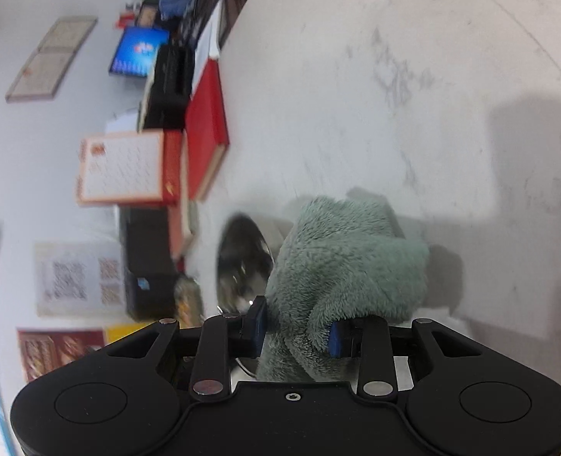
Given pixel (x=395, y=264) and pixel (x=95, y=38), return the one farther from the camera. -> Pixel (x=95, y=38).
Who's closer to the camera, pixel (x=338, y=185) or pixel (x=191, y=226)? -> Pixel (x=338, y=185).
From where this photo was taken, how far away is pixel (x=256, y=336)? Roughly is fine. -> 9 cm.
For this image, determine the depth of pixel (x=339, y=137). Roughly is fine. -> 20 cm.
